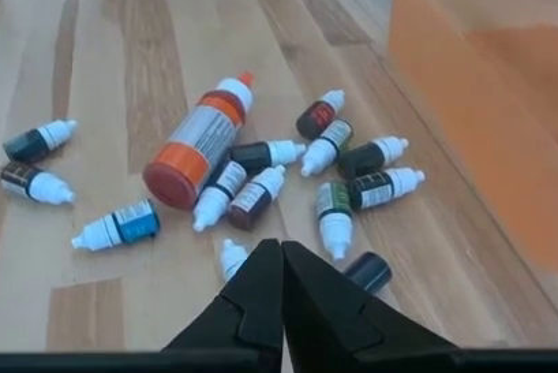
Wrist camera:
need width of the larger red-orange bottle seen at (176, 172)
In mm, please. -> 31
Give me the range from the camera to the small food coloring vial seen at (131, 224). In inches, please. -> 9.6
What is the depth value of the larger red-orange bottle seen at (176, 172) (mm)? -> 250
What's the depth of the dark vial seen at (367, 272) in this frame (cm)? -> 22.1
